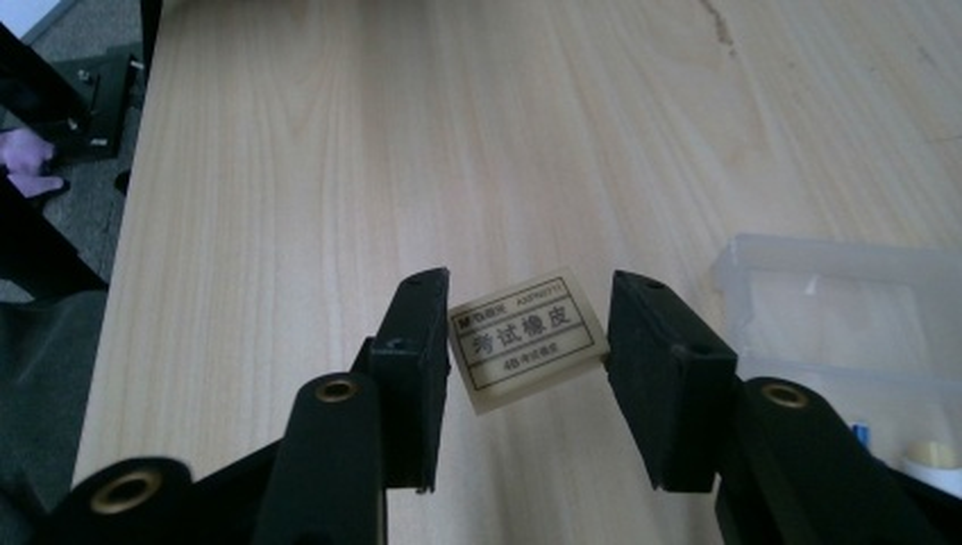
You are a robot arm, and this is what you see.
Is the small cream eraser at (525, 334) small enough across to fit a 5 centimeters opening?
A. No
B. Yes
B. Yes
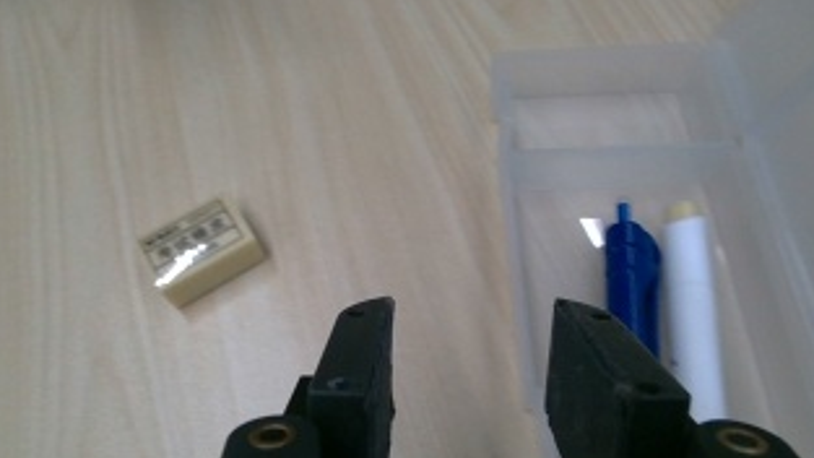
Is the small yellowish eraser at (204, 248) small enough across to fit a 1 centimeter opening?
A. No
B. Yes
A. No
